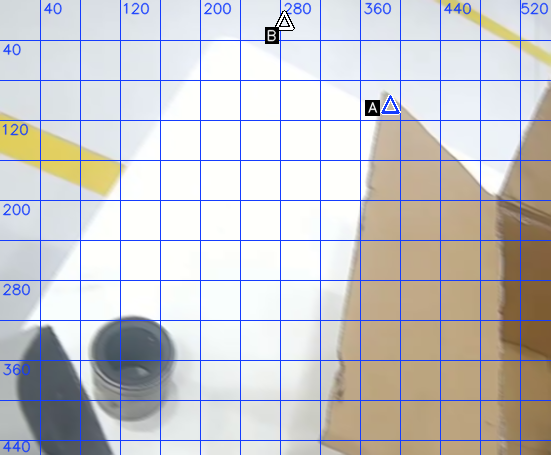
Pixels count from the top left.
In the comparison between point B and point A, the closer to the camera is point A.
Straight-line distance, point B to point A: 1587 mm.
